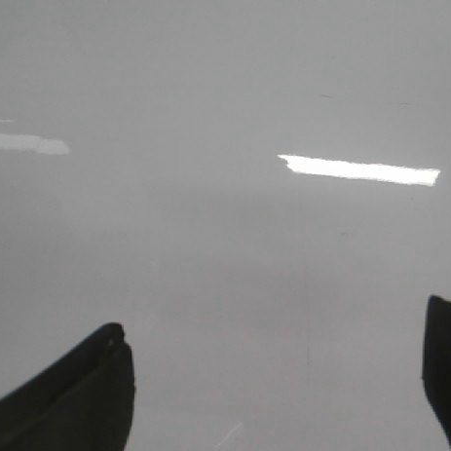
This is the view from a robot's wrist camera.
- In image terms, is the board seen at (255, 272) left of the end effector?
- Yes
- The board seen at (255, 272) — how far ahead of the fingertips along the approach axis (meters)? No need to be exact. Answer in a sentence.
- The board seen at (255, 272) lies ahead of the gripper tips, along the gripper axis, by 0.22 meters.
